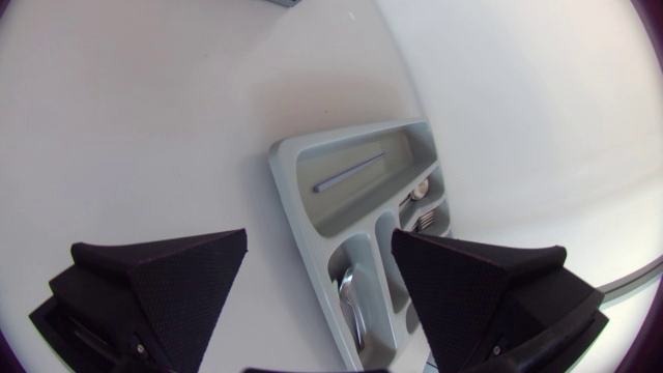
distance between the organizer at pixel (x=297, y=203) and pixel (x=258, y=161) (mm): 51
the organizer at pixel (x=297, y=203) depth (mm): 164
closer to viewer pixel (x=258, y=161) vs pixel (x=424, y=96): pixel (x=258, y=161)
pixel (x=224, y=116) depth estimate (mm): 167
pixel (x=363, y=62) depth (from camera) (mm): 380
